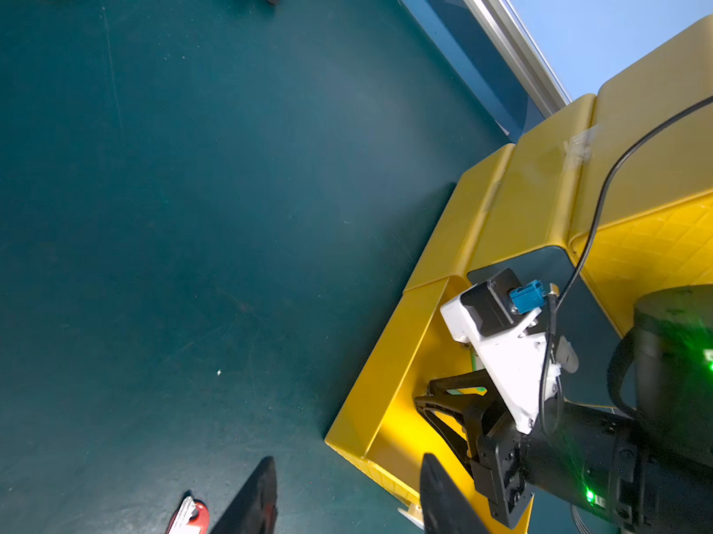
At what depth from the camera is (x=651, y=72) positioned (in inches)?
9.07

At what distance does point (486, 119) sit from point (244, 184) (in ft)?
1.296

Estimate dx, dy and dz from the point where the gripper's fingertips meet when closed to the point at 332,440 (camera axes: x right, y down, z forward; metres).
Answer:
(-0.016, 0.066, 0.124)

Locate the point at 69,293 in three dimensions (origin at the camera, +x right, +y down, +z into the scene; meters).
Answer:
(-0.163, 0.014, 0.165)

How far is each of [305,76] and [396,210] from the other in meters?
0.149

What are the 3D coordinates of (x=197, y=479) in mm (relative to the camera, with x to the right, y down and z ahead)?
(-98, 123, 176)

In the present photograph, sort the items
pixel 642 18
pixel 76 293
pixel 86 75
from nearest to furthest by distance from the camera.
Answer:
pixel 76 293 < pixel 86 75 < pixel 642 18

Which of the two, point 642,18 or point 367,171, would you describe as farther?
point 642,18

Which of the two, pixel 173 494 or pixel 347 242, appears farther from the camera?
pixel 347 242

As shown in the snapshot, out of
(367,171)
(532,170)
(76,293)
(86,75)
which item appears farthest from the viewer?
(367,171)

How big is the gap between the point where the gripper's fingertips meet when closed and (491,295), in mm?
118

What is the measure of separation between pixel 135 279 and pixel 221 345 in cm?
6.5

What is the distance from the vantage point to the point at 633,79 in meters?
0.242

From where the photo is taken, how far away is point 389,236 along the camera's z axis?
306mm

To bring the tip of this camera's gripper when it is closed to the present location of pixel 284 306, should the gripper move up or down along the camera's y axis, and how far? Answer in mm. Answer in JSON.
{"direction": "up", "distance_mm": 26}

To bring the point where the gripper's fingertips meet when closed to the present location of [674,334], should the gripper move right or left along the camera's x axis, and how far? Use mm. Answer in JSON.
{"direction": "right", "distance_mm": 137}

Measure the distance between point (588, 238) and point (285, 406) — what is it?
218 mm

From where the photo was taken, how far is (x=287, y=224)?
0.248 metres

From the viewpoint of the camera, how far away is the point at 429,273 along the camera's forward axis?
27.5 centimetres

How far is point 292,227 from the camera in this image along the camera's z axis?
0.250m

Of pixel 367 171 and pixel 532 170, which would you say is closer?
pixel 532 170

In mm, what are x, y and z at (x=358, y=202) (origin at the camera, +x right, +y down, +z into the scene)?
(2, -58, 295)

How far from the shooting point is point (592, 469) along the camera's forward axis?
0.154 m

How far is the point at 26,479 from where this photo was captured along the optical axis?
139mm

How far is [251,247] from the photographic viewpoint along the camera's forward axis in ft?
0.745

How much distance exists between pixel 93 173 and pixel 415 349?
0.773ft

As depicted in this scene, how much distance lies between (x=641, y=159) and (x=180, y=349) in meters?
0.297
